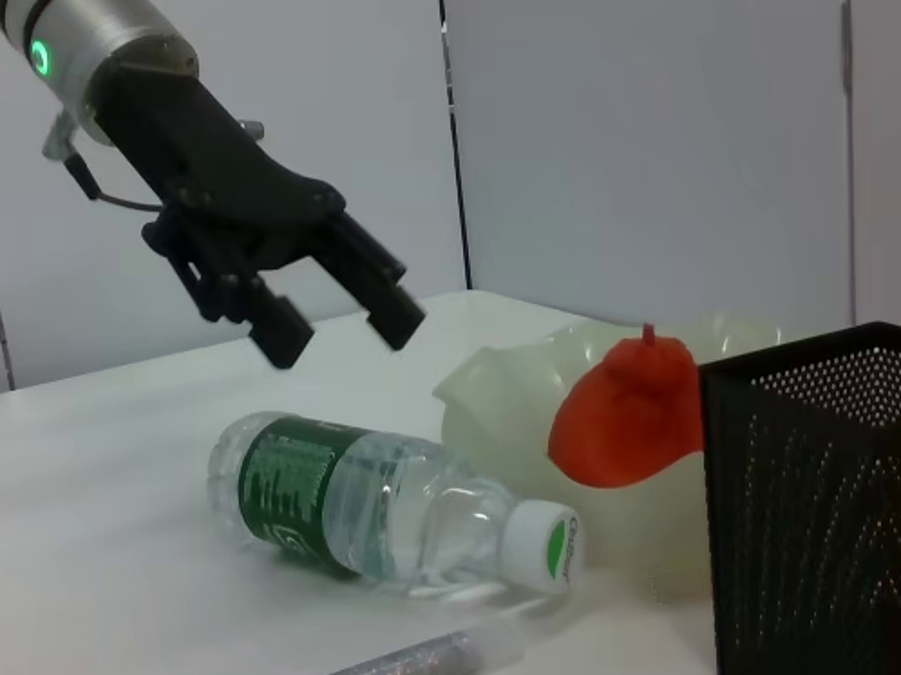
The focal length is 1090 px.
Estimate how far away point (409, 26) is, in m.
0.937
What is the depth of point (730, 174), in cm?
68.7
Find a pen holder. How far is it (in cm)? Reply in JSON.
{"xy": [802, 417], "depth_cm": 30.1}
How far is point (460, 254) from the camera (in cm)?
99.3
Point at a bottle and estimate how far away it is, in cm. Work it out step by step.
Position in the image: (384, 507)
Opposite edges: (378, 581), (415, 438)
Apparent span = √((415 - 378)² + (581 - 438)²) = 148 px
Actual span ≈ 6.0 cm
Distance from the camera = focal length × actual span / apparent span = 1090 × 6.0 / 148 = 44.2 cm
